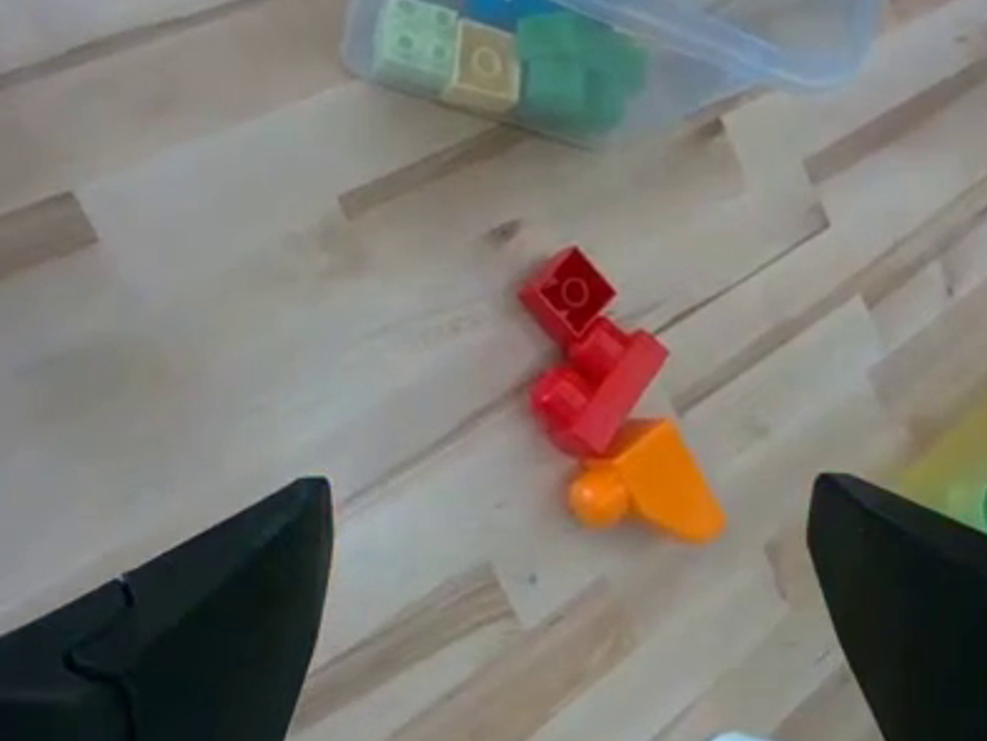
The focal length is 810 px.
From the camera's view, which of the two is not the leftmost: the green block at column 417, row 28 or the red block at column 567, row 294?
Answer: the red block
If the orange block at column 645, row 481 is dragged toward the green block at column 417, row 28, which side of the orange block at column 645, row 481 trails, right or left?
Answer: right
